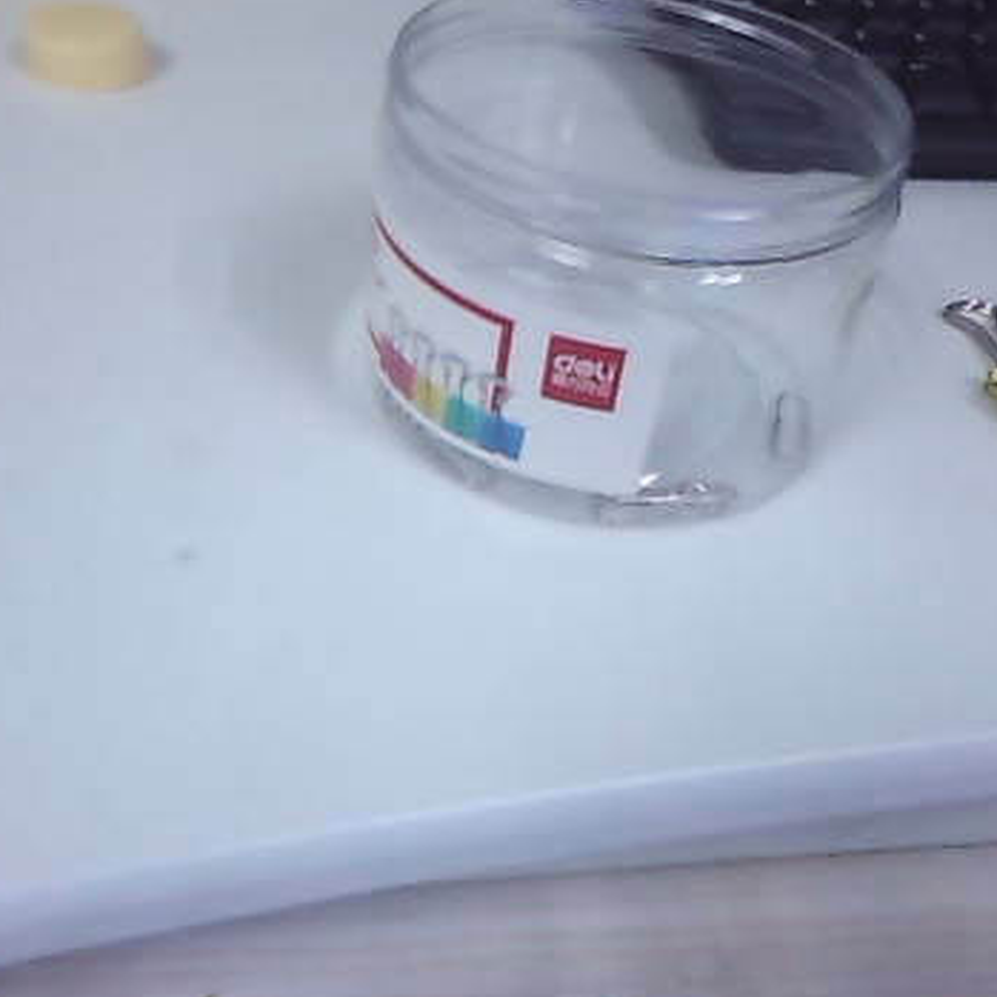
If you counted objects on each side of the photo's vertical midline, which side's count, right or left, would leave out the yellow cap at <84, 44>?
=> Right
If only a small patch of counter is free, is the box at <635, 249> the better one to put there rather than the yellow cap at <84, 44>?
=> No
